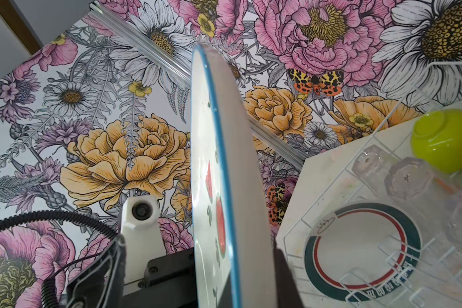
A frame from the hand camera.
Q1. If the camera were level and pointing due north, would the lime-green bowl at <448, 133> be toward the east or west?
A. west
B. east
A1. B

Q2. Which side of the frame should the arm head for if it wants to avoid the lime-green bowl at <448, 133>: right or left?
A. right
B. left
A2. B

Q3. If the left and right halves of the photo were swapped, would the plate at <362, 243> end up in the left half?
A. no
B. yes
A3. B

